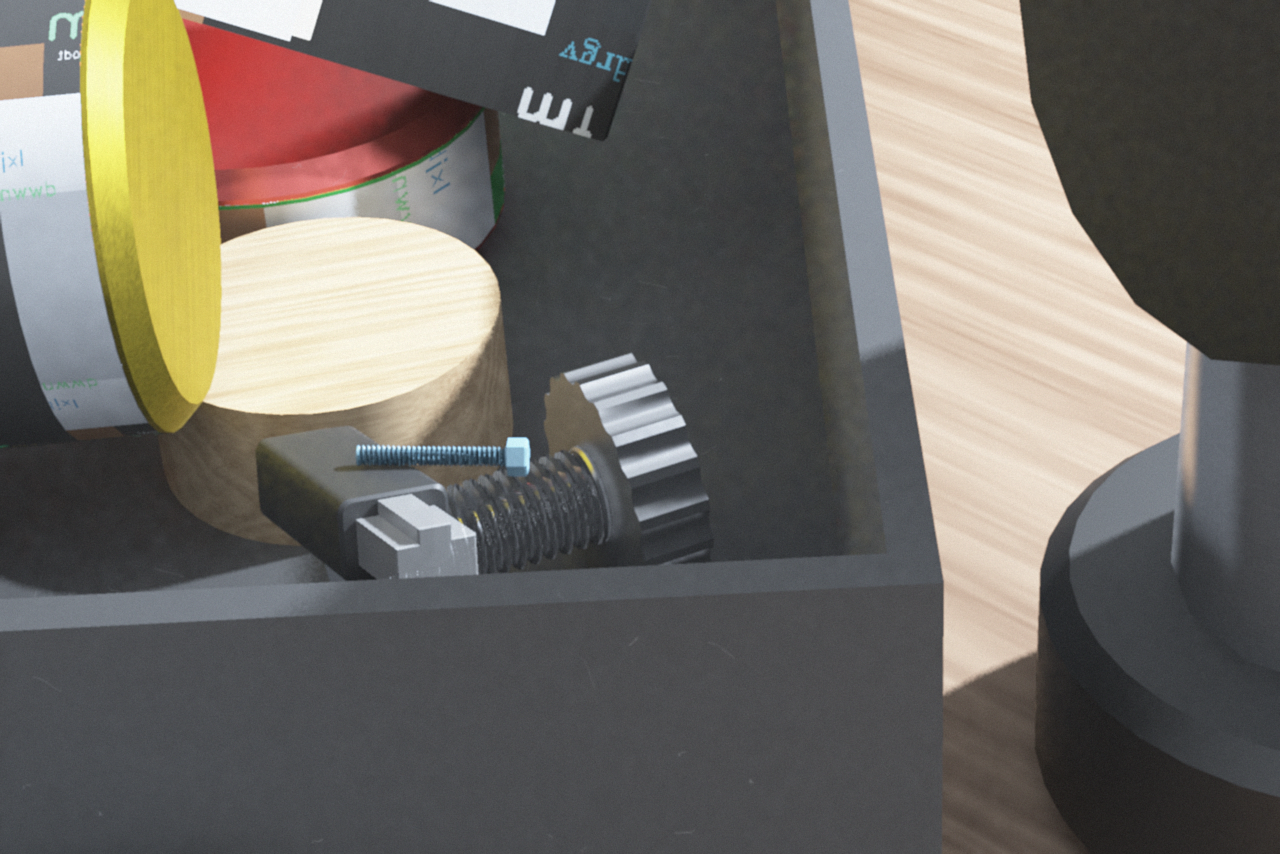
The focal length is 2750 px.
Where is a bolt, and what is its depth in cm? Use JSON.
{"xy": [450, 456], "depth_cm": 38.8}
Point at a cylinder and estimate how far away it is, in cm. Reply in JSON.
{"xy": [343, 357], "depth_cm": 44.5}
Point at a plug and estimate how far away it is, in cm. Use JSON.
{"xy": [360, 509], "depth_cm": 37.6}
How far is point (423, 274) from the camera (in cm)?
46.4
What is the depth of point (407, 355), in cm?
44.4
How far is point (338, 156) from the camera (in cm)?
48.2
